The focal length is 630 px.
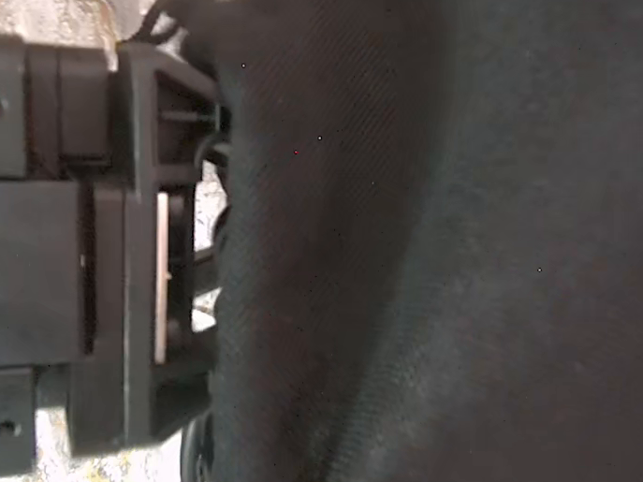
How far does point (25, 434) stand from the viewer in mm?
104

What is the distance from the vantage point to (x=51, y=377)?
0.372 ft

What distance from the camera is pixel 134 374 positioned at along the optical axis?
4.41 inches

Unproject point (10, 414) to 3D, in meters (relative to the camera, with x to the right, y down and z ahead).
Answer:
(-0.055, 0.028, 0.103)

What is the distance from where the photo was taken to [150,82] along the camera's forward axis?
113 mm

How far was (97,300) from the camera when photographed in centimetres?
10.9

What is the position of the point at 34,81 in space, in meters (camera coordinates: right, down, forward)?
(-0.051, -0.026, 0.107)

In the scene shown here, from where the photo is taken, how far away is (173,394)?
123mm

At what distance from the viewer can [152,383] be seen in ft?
0.38

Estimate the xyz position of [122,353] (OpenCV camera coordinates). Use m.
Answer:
(-0.037, 0.019, 0.111)

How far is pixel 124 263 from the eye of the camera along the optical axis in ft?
0.36

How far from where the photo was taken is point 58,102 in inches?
4.38
